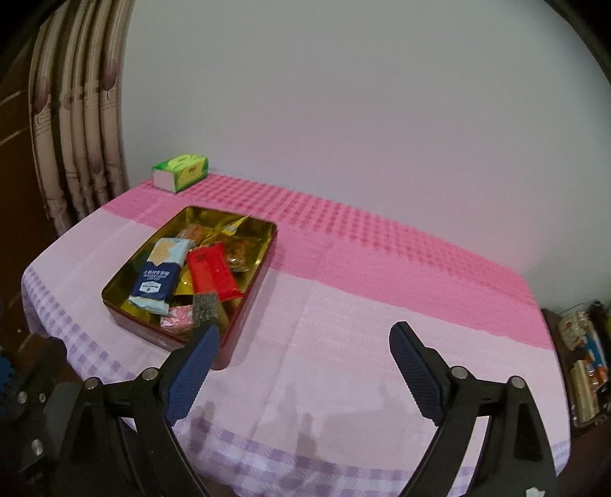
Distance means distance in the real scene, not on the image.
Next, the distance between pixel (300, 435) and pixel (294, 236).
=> approx. 0.335 m
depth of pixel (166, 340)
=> approx. 0.204 m
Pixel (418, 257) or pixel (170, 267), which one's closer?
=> pixel (170, 267)
